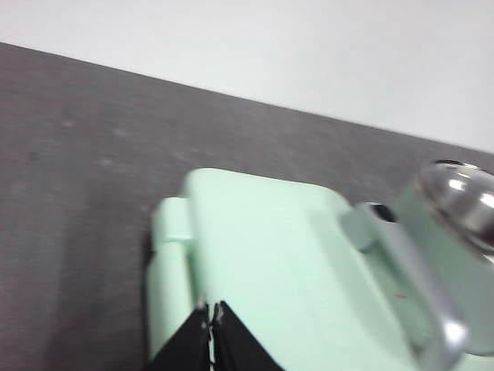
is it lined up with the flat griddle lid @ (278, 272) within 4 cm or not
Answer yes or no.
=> no
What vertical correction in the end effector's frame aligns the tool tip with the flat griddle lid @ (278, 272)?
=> down 6.9 cm
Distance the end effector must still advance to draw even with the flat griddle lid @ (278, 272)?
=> 15.6 cm
